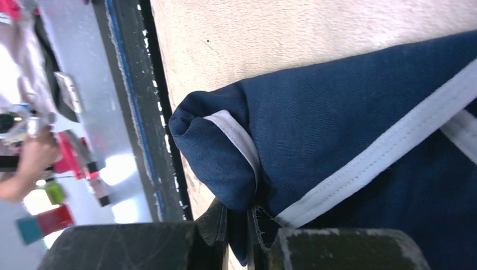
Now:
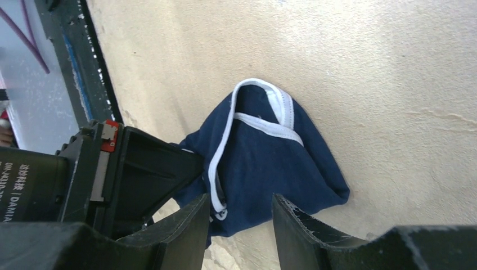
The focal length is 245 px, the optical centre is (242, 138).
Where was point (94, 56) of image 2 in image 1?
[138, 7]
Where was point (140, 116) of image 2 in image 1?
hidden
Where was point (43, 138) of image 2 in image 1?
[77, 67]
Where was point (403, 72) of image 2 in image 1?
out of view
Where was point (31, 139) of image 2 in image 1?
[66, 59]
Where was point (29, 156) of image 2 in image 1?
moved
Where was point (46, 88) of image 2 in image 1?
[76, 14]
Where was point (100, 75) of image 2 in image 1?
[146, 41]
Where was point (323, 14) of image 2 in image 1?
out of view
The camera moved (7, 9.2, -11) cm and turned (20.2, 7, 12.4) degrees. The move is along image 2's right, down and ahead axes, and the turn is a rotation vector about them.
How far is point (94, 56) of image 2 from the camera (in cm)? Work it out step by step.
In image 1: (138, 7)
Lens distortion: small
Without the rotation = (138, 7) rotated by (-20.2, -7, -12.4) degrees = (97, 125)
Shift in y = 125 - 56 = 69 px
Pixels from centre = 125 - 138 = -13 px
Depth = (focal length · move down - pixels from centre · move ahead) / shift = (245 · 9.2 - (-13) · (-11)) / 69 = (2254 - 143) / 69 = 2111 / 69 = 30.6 cm
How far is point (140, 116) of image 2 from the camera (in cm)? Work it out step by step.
In image 1: hidden, so can't triangulate
Depth by eye ≈ 27.6 cm
